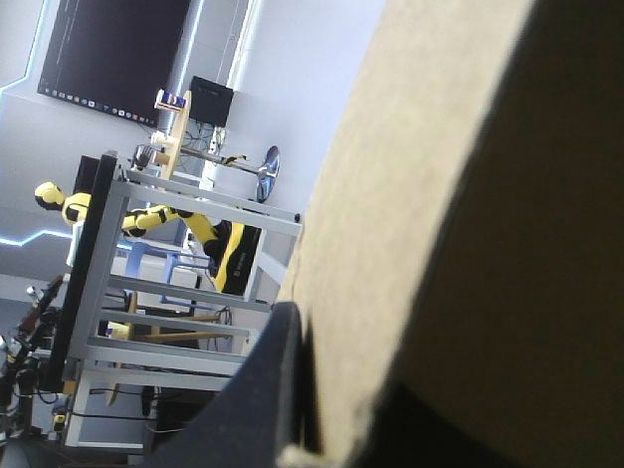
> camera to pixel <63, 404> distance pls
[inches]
90 inches
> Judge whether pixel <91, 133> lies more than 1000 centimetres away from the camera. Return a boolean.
false
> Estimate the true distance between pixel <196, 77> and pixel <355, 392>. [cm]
588 centimetres
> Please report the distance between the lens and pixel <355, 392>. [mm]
79 millimetres
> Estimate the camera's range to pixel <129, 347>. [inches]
77 inches
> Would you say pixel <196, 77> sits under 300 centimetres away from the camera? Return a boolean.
false
